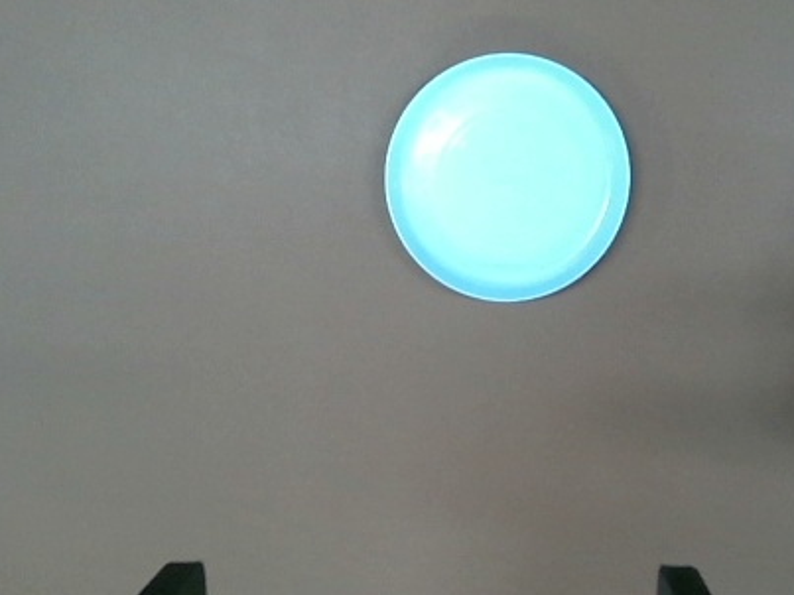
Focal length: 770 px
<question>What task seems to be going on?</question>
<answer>Possibly reaching for a plate</answer>
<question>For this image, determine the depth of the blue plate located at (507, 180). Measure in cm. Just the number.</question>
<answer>59.3</answer>
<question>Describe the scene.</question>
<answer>A round, light blue plate-like object lies on a plain grey-brown surface, right of centre in the upper part of the view. Two dark gripper tips show at the bottom edge. The rest of the surface is empty, with some soft shadows on the right.</answer>
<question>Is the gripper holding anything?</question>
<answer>No, nothing is between its tips.</answer>
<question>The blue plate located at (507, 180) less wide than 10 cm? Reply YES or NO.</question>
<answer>NO</answer>
